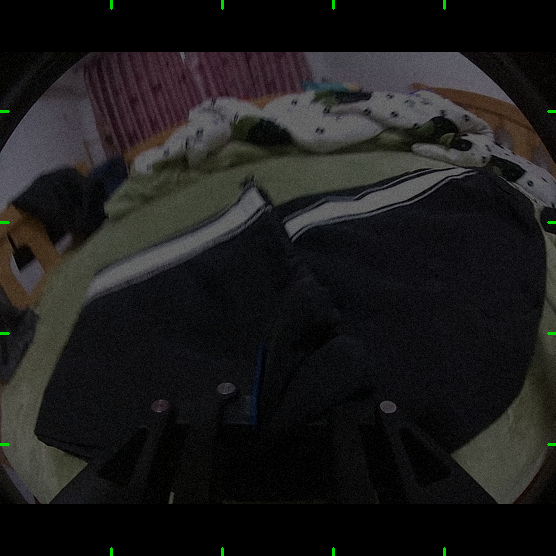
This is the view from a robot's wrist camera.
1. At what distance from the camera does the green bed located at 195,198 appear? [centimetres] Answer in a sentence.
The depth is 44.6 centimeters.
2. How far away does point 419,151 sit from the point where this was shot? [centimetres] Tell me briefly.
Somewhere near 42.3 centimeters.
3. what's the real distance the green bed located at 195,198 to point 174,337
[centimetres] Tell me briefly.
Approximately 41.6 centimeters.
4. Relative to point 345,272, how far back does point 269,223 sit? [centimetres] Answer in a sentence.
It's 2.8 centimeters deeper.
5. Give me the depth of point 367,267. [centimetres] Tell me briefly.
About 15.6 centimeters.
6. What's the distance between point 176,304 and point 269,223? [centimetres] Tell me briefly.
roughly 10.3 centimeters
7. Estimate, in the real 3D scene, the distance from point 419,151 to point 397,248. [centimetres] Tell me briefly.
Somewhere around 57.2 centimeters.
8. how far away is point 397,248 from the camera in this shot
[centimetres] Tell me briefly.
Close to 16.2 centimeters.
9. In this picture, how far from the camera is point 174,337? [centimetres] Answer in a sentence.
The camera is 13.9 centimeters from point 174,337.
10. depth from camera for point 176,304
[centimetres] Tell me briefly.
Approximately 15.8 centimeters.
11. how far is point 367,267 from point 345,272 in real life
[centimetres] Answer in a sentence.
I get 2.1 centimeters.
